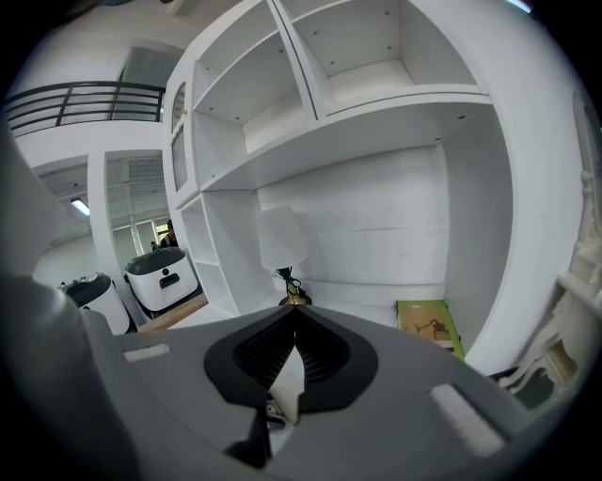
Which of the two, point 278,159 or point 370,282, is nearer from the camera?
point 278,159

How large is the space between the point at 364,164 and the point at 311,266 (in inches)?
15.93

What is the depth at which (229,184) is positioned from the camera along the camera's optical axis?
405 mm

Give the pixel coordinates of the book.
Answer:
[428, 328]

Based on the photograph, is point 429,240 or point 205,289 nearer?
point 429,240

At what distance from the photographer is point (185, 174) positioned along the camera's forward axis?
0.41m

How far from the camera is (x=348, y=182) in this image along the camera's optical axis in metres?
0.41

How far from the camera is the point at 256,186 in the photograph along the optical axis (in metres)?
0.53

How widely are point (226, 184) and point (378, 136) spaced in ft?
1.39

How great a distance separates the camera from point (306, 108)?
186 mm

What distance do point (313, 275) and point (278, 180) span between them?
0.40 meters

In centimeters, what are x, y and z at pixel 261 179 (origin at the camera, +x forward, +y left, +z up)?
(44.7, 12.8, 19.6)

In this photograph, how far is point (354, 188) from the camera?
16.15 inches

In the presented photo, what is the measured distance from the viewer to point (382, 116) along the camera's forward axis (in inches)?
6.08

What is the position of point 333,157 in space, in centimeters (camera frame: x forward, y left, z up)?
(35.0, -9.2, 22.1)

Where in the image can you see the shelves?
[310,103]

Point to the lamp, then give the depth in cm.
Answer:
(282, 246), 39.2 cm

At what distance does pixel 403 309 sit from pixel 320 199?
44.6 cm

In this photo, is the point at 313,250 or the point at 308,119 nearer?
the point at 308,119

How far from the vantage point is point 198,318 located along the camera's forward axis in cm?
53.5
